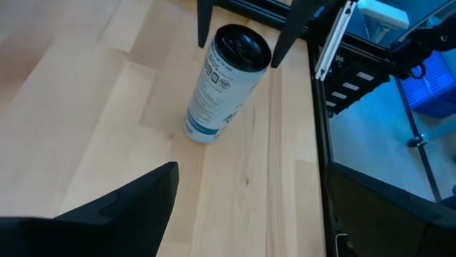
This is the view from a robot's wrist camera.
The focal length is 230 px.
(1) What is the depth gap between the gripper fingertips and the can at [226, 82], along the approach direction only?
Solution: Along where the gripper points, the separation between its tips and the can at [226, 82] is 0.116 m.
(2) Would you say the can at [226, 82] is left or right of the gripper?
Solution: For alignment with the can at [226, 82], the direction of travel is left.
